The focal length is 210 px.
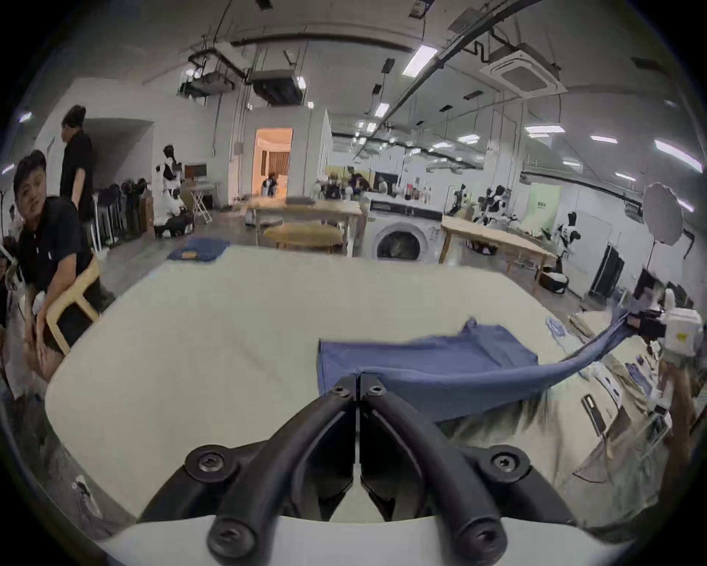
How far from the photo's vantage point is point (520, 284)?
2.743 meters

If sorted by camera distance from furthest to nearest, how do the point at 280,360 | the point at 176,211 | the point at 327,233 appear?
the point at 176,211
the point at 327,233
the point at 280,360

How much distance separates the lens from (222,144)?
4.043 meters

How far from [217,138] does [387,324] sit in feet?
20.964

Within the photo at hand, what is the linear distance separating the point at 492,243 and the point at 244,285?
1.870 m

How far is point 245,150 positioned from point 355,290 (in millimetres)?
6478

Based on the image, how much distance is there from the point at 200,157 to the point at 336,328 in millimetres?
6216

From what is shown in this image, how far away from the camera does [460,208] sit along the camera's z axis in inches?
234.46

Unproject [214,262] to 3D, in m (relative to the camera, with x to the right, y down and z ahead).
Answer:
(-0.612, -0.095, 0.794)

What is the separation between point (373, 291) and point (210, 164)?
20.204ft

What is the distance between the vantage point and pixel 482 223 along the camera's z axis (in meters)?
3.942

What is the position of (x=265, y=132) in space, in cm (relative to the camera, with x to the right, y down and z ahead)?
(-266.9, -456.9, 490.7)

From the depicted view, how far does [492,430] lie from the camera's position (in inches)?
11.93

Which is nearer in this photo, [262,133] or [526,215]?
[526,215]

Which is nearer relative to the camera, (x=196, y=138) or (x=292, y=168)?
(x=196, y=138)

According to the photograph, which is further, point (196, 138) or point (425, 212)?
point (196, 138)

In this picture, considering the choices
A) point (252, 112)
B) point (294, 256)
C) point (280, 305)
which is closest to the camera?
point (280, 305)

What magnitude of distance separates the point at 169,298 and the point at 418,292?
0.920 meters

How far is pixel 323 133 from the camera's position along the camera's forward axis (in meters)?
5.184

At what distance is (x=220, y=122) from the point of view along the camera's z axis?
372.7 cm

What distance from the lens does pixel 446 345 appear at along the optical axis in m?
0.523

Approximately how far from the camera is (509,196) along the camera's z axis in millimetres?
5068

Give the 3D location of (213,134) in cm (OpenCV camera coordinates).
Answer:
(-374.2, -399.5, 383.6)
